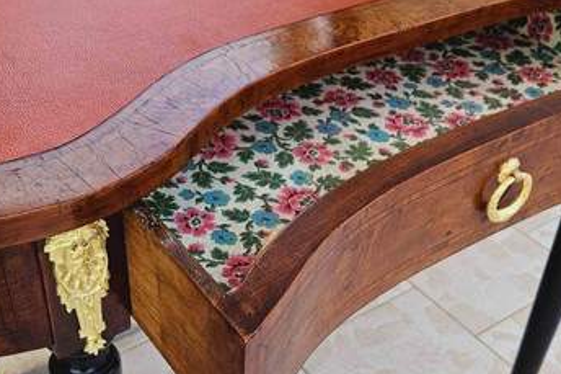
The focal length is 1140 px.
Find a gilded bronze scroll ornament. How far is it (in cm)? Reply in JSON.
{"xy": [82, 278], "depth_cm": 115.3}
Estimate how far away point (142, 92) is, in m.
1.148
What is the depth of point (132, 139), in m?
1.096
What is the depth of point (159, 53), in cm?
120.4
